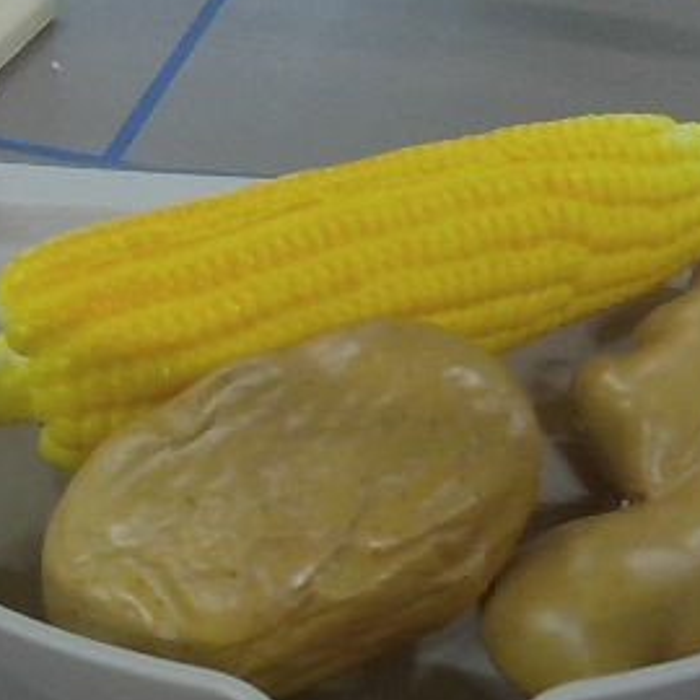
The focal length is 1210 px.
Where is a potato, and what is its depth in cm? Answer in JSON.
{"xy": [333, 493], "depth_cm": 19.9}
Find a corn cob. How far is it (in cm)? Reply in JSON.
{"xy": [506, 234], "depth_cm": 22.6}
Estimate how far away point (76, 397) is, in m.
0.219
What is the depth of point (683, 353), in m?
0.226
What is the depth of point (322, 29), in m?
0.776
